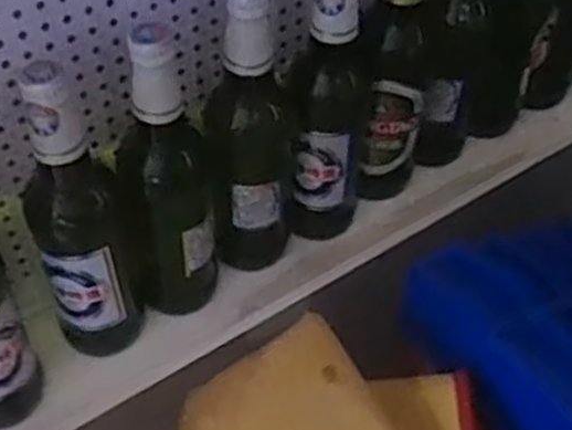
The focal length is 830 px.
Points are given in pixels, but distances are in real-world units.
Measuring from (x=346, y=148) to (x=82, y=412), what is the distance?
0.302 metres

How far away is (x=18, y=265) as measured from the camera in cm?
64.9

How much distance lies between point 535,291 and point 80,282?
16.66 inches

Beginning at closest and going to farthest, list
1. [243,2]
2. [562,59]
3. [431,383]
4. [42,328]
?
[243,2] < [42,328] < [431,383] < [562,59]

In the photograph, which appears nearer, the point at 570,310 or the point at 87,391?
the point at 87,391

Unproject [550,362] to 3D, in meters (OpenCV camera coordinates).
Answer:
(0.222, 0.123, 0.715)

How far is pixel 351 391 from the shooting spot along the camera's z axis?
71.6 centimetres

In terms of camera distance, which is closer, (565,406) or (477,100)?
(565,406)

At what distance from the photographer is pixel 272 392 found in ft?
2.305

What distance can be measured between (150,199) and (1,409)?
0.654ft

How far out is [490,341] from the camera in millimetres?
728

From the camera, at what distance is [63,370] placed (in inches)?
25.94

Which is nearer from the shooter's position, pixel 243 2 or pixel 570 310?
pixel 243 2

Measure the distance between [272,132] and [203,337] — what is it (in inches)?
7.39

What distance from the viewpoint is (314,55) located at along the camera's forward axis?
634 mm

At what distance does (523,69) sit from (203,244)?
0.358 metres

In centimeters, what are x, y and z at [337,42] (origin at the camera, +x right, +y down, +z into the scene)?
(3.7, -12.7, 61.3)

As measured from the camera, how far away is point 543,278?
80.0cm

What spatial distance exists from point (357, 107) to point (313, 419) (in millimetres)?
257

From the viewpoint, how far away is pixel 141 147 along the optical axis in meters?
0.585

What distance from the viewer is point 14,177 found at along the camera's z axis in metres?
0.596

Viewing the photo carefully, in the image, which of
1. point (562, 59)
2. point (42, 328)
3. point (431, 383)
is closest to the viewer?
point (42, 328)

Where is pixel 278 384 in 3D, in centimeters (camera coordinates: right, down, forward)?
(-0.6, 14.3, 70.6)
